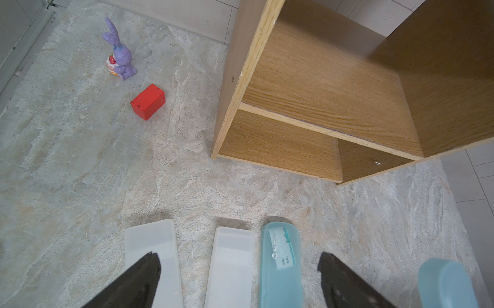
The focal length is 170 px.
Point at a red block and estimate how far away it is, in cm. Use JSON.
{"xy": [148, 102], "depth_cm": 31.3}
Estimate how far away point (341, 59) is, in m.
0.277
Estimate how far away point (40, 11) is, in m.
0.344
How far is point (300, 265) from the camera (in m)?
0.329
